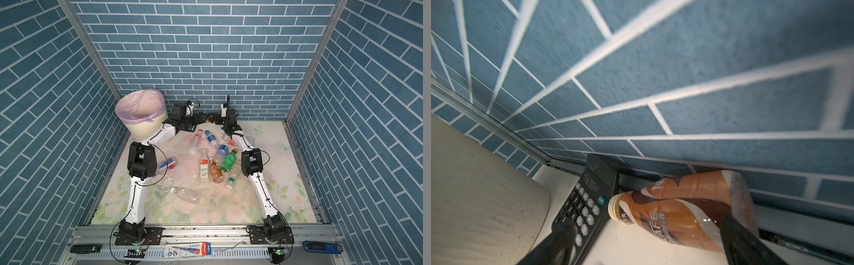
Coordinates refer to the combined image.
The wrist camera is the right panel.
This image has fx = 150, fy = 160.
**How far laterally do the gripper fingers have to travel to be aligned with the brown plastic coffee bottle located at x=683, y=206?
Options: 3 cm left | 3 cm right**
3 cm right

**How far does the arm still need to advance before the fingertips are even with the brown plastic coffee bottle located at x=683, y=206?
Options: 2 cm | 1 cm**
2 cm

